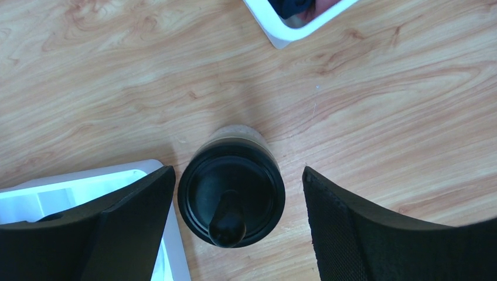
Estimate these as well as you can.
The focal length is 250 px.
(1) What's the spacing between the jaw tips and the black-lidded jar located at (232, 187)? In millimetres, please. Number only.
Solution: 19
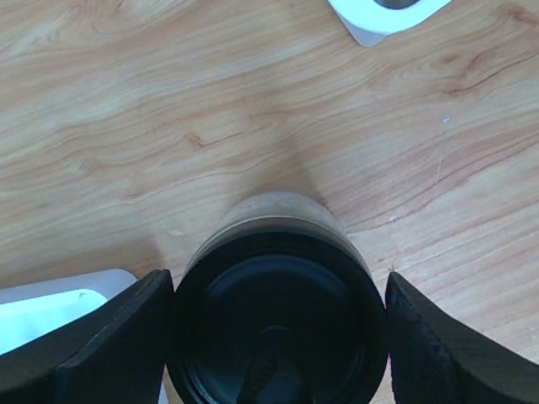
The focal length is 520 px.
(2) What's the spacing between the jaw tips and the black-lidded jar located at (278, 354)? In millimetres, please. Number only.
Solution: 33
